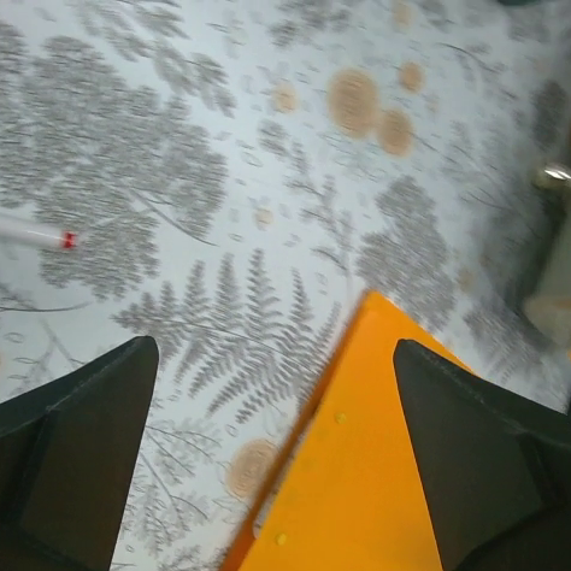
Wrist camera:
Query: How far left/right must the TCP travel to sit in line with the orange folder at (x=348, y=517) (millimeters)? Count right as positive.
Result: 52
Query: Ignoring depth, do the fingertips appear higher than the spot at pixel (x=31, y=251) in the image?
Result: no
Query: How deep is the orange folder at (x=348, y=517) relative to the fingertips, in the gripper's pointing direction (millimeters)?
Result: 12
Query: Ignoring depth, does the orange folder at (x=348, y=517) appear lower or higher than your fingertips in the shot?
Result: lower
